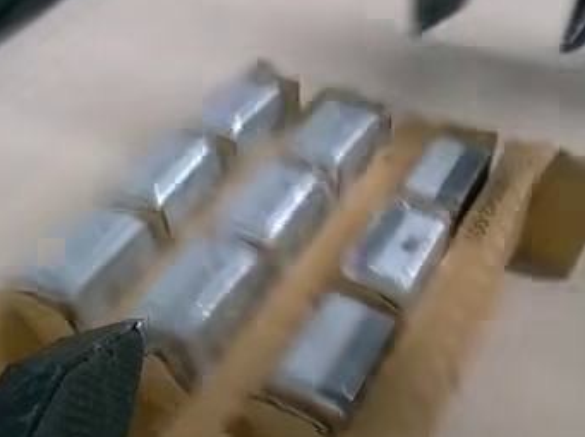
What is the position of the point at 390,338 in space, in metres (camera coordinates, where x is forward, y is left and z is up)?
(0.196, -0.029, -0.036)

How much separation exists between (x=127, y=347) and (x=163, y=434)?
0.10m

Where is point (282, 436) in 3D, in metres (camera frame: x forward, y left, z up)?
(0.179, 0.003, -0.060)

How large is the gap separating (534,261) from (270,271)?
11.7cm

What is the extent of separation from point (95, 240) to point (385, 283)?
3.70 inches

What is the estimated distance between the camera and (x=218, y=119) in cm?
27.3

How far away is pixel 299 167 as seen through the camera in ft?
0.81

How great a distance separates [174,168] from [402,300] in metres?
0.10

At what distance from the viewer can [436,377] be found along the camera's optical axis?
19.0cm

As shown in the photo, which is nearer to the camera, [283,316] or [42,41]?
[283,316]

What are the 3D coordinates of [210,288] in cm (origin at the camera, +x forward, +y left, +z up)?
(20.4, 2.5, -2.2)

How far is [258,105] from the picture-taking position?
0.28m

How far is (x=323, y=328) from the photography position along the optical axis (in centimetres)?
19.6

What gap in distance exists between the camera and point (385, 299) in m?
0.20

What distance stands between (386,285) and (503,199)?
70mm

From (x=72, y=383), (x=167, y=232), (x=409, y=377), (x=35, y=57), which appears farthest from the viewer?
(x=35, y=57)

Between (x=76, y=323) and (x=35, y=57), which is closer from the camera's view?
(x=76, y=323)

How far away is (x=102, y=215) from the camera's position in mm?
230

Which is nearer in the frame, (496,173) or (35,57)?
(496,173)

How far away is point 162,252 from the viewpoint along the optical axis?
0.23 metres

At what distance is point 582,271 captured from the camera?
0.870 feet

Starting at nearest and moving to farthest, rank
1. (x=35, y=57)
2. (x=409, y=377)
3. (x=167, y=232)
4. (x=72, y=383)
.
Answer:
(x=72, y=383) → (x=409, y=377) → (x=167, y=232) → (x=35, y=57)

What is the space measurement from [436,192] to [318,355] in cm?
8.2
